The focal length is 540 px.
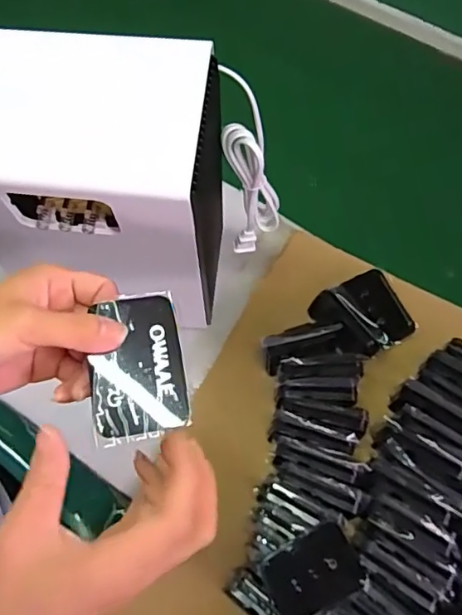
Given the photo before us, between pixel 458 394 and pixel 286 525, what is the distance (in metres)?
0.22

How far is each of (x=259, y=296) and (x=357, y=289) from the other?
0.12m

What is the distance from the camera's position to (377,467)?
57.6 centimetres

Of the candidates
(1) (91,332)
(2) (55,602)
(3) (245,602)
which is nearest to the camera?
(2) (55,602)

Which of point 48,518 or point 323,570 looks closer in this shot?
point 48,518

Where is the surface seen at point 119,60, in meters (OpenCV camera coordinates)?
(-0.086, -0.190, 0.384)

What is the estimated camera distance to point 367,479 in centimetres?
57.5

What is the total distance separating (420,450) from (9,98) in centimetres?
50.1

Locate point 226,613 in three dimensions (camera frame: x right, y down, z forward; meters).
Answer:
(-0.008, 0.291, 0.586)

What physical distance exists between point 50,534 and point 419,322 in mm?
488

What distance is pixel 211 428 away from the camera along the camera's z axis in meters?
0.66

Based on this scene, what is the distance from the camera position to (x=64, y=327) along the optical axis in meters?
0.33

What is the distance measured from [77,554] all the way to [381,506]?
1.148 ft

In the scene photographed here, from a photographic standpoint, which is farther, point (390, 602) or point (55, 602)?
point (390, 602)

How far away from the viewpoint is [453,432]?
586mm

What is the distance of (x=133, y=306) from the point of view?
362 millimetres

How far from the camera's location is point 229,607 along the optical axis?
0.59m

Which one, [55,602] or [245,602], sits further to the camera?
[245,602]

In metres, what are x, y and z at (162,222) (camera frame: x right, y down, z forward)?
(-0.053, -0.066, 0.401)

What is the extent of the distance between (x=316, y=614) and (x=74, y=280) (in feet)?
1.25

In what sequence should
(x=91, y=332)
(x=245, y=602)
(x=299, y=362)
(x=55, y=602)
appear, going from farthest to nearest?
(x=299, y=362)
(x=245, y=602)
(x=91, y=332)
(x=55, y=602)

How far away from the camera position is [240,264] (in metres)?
0.71

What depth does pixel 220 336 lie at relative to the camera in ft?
2.26
